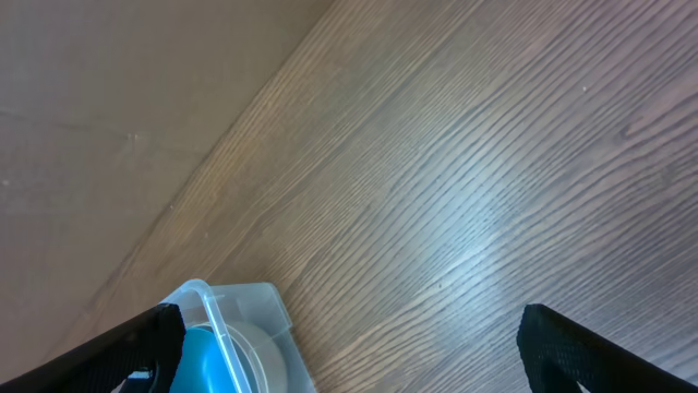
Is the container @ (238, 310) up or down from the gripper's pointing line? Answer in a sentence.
To aim directly at the container @ (238, 310), the end effector must shift, in its own frame, down.
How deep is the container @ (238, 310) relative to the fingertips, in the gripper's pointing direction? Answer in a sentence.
Moving straight along its axis, the tool tip reaches the level of the container @ (238, 310) after 11.1 inches.
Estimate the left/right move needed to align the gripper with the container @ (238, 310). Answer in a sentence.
Taken left-right from the claw, the container @ (238, 310) is located 5.6 inches to the left.
